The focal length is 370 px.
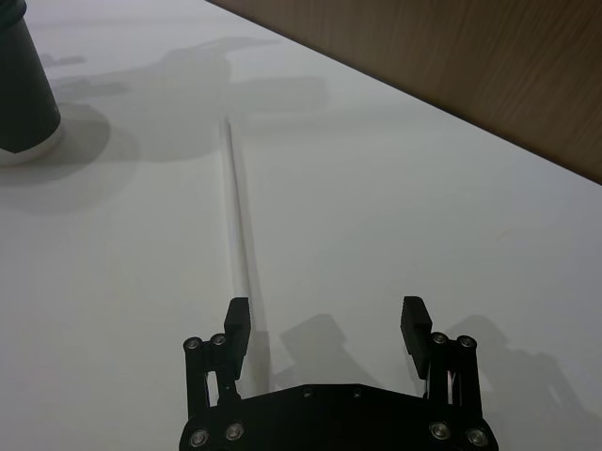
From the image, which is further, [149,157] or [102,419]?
[149,157]

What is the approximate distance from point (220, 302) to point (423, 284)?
121 millimetres

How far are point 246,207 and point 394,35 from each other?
0.210 metres

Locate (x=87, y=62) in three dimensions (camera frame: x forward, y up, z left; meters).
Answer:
(0.345, 0.154, 0.202)

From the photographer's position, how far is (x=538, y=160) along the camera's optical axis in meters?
0.300

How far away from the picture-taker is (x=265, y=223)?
0.243 metres

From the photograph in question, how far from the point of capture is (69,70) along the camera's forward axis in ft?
1.097

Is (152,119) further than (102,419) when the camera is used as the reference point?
Yes

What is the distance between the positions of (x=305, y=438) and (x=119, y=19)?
18.18 inches

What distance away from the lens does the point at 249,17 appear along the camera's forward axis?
16.61 inches

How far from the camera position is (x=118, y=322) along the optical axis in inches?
7.74

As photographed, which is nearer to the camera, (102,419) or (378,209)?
(102,419)

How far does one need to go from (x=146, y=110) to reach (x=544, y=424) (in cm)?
34.0

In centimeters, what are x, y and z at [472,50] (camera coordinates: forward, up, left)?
(29.0, 13.9, -13.5)

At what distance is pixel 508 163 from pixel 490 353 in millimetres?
165

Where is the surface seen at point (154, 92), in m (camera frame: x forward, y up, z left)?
(0.322, 0.117, 0.130)

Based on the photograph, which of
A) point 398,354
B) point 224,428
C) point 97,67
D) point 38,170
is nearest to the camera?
point 224,428

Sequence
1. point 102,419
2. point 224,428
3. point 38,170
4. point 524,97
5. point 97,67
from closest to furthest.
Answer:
point 224,428, point 102,419, point 38,170, point 524,97, point 97,67

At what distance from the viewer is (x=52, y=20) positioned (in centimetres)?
39.3

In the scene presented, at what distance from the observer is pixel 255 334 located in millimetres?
199

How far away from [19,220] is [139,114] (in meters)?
0.122

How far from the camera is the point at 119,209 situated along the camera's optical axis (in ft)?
0.793

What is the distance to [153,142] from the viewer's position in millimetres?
282
